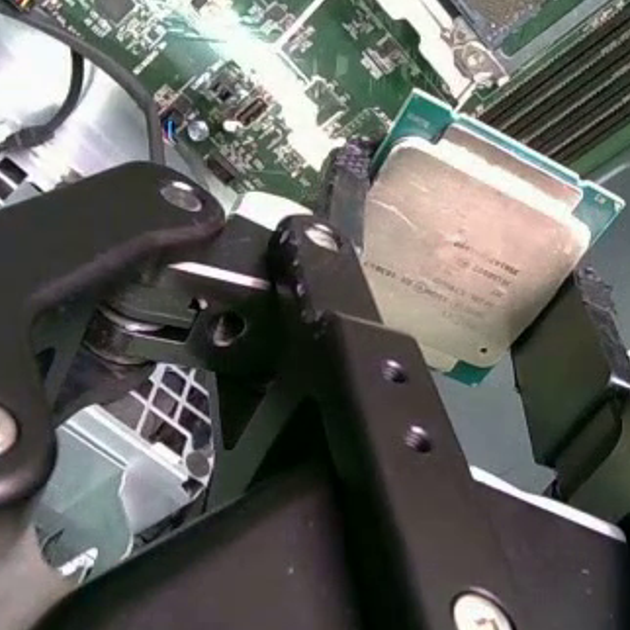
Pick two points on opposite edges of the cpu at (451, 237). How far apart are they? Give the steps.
Actual span: about 4.3 cm
Opposite edges: (367, 186), (551, 298)
Span in the image = sqrt((551 - 367)^2 + (298 - 186)^2) = 215 px
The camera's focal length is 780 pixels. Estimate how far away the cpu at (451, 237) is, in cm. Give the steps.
Depth = focal length * actual span / span in the image = 780 * 4.3 / 215 = 15.6 cm
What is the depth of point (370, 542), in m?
0.070
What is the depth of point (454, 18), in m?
0.269
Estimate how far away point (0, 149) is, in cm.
31.0
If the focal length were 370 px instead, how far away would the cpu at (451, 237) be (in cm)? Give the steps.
Depth = focal length * actual span / span in the image = 370 * 4.3 / 215 = 7.4 cm
